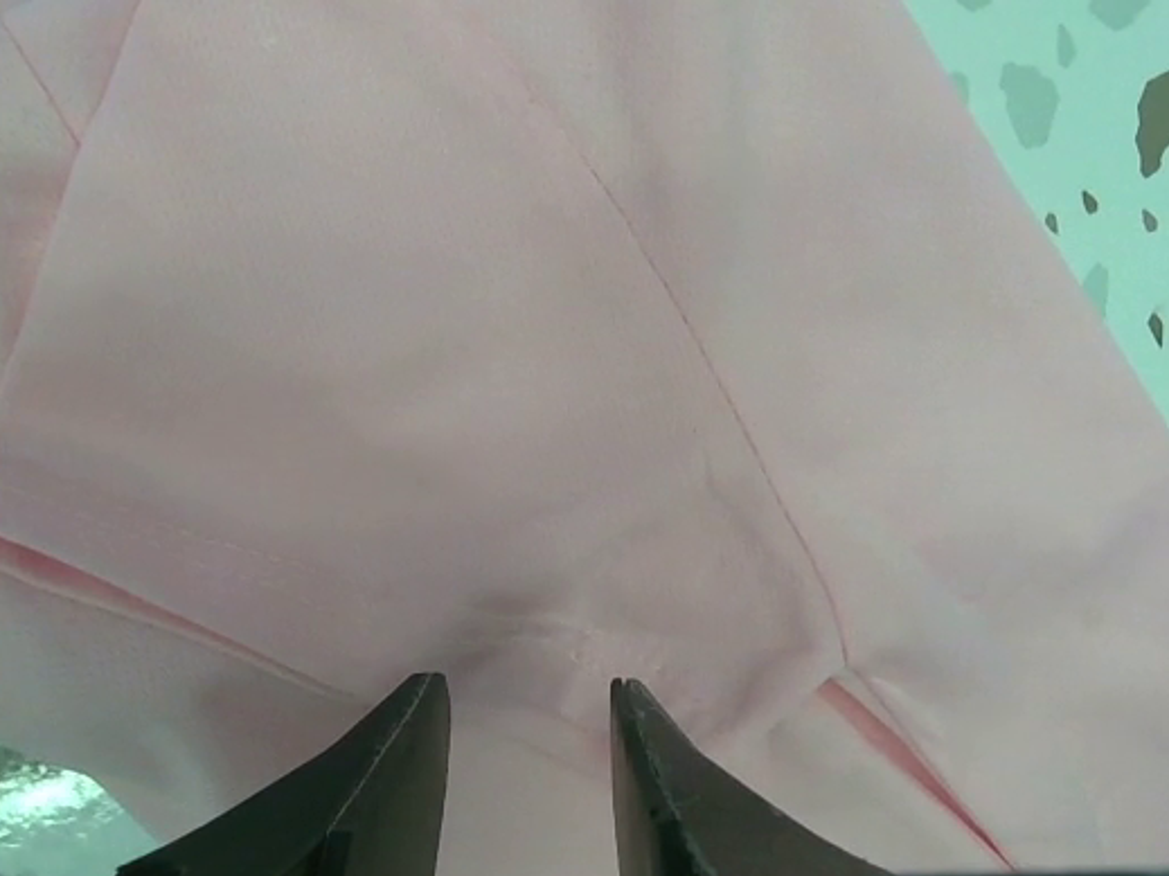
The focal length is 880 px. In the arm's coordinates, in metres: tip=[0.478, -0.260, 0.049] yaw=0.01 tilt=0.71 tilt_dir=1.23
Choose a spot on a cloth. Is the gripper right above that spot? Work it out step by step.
Cloth: pixel (539, 350)
Spot straight below the gripper: (489, 642)
Gap right in the image ≈ 0.011 m
Gap up in the image ≈ 0.058 m
Image right, in the arm's axes = (cos(yaw), sin(yaw)) = (cos(0.01), sin(0.01)) = (1.000, 0.010)
Image up, in the arm's axes = (-sin(yaw), cos(yaw)) = (-0.010, 1.000)
Move = gap right · image right + gap up · image up = 0.011 · (1.000, 0.010) + 0.058 · (-0.010, 1.000) = (0.010, 0.058) m
Goal = tip + move = (0.478, -0.260) + (0.010, 0.058) = (0.488, -0.202) m
Distance to move = √(0.010² + 0.058²) = 0.059 m
Lined up (within 0.02 m)? 0.059 ≥ 0.02, so no
